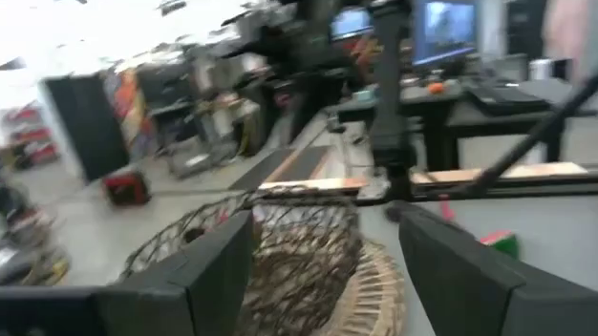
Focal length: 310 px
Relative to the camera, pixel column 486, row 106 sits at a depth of 91 cm.
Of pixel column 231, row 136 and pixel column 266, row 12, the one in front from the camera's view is pixel column 266, row 12.
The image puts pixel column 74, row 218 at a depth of 348 cm.
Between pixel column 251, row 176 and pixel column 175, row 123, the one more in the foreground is pixel column 251, row 176.
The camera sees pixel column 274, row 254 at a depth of 53 cm.
